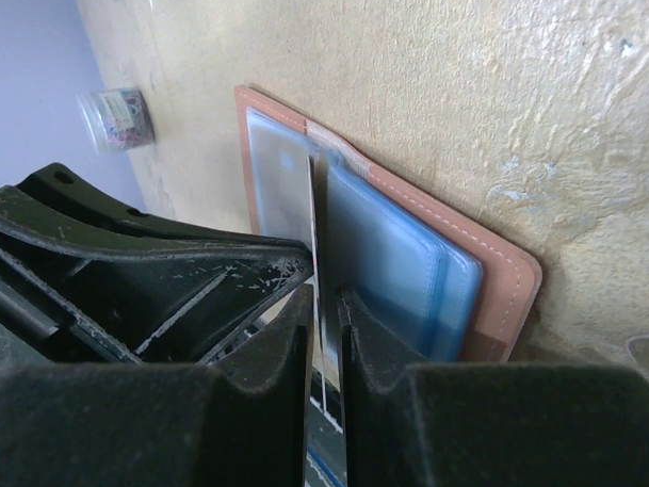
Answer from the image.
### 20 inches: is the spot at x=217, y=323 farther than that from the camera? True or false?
false

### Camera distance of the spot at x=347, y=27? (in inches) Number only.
4.8

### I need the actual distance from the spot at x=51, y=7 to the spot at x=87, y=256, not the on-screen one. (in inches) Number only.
25.1

